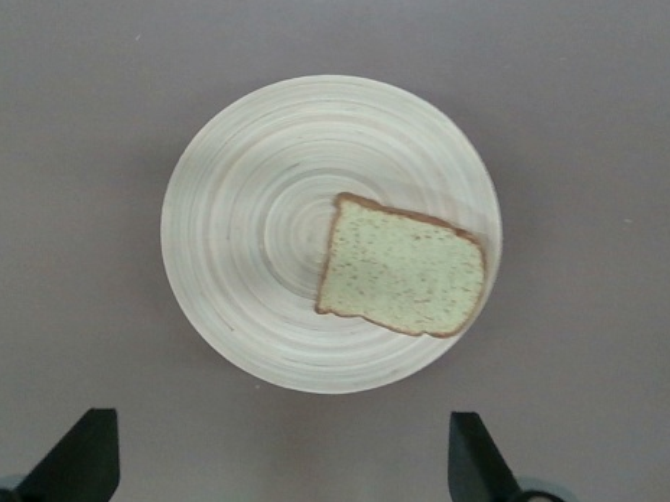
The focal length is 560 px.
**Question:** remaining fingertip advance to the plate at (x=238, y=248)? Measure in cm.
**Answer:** about 35.2 cm

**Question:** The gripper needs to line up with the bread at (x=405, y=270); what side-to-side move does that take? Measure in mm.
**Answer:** right 82 mm

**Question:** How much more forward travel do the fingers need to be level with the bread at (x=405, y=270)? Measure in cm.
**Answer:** about 32.7 cm

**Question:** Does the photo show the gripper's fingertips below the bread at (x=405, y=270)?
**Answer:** yes

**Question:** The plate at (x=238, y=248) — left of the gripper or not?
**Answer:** yes

